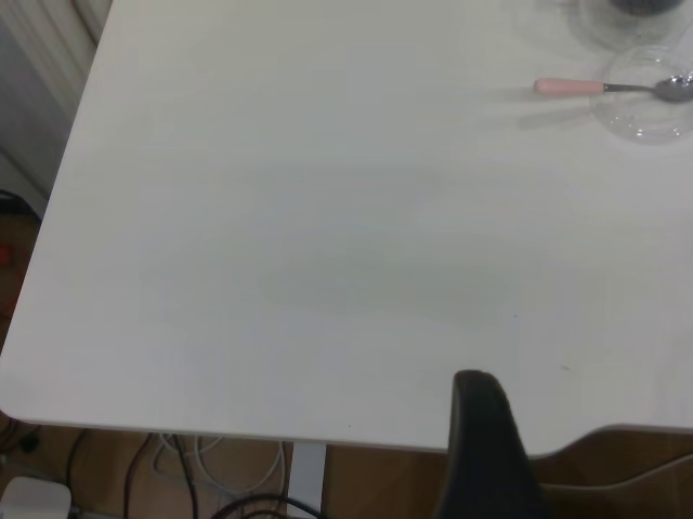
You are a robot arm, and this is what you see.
- Can you tell how far the point at (x=132, y=476) is from the camera? Report lengths in millimetres. Number only.
= 1449
- I want to know how far the point at (x=578, y=493) is from the camera. Report lengths in millimetres. Number only.
= 1335
- Which one is more distant from the lens: the point at (x=562, y=397) or the point at (x=492, y=503)?
= point at (x=562, y=397)
- What depth does the camera see the point at (x=46, y=248) at? Report lengths in millimetres. Number only.
= 542
- Straight-line distance, the point at (x=132, y=476) to the point at (x=562, y=397)? Report lengths in millimetres. Number only.
= 1224
- Range to the point at (x=65, y=231)? Report lengths in millimetres. Number only.
= 546
- In this picture, how far from the camera is the point at (x=249, y=338)? Report lengths in millimetres. Number only.
= 494
- What is the true 3D distance from the point at (x=492, y=503) to the point at (x=65, y=231)? Report lengths in millimetres. Number only.
= 532
